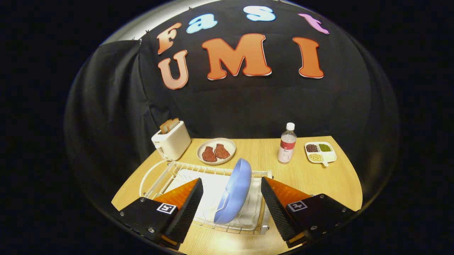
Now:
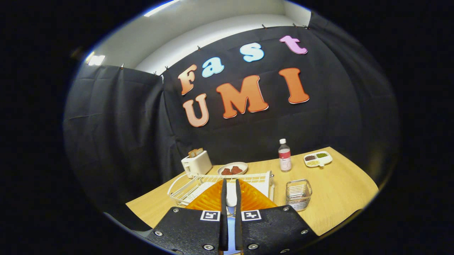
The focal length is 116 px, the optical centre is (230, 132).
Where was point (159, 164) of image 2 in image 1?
[133, 139]
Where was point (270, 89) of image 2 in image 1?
[277, 53]
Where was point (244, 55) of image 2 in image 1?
[248, 14]
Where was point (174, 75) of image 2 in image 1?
[153, 36]
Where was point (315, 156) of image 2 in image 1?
[318, 148]
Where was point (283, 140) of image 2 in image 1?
[291, 125]
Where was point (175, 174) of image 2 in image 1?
[151, 149]
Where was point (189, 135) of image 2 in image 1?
[164, 98]
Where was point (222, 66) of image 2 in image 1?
[215, 22]
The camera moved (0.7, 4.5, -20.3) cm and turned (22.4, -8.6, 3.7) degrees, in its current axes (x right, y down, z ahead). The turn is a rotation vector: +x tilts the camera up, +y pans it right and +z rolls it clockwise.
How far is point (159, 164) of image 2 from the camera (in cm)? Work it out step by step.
Match in image 1: (133, 139)
Lens distortion: too large to triangulate
Estimated depth ≈ 96.4 cm
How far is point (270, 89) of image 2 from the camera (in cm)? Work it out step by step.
Match in image 1: (277, 53)
Lens distortion: too large to triangulate
Estimated depth ≈ 72.5 cm
